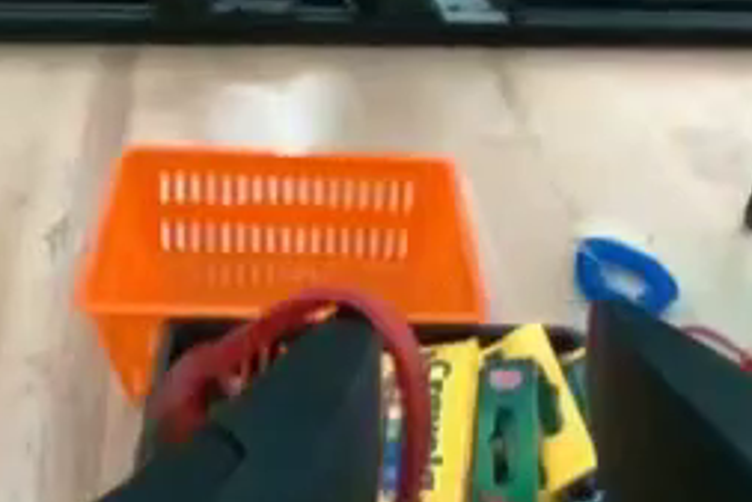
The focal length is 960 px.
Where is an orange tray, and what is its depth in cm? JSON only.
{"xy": [236, 227], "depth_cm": 45.2}
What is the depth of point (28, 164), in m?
0.512
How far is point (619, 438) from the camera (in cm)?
9.3
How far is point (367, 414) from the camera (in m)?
0.085
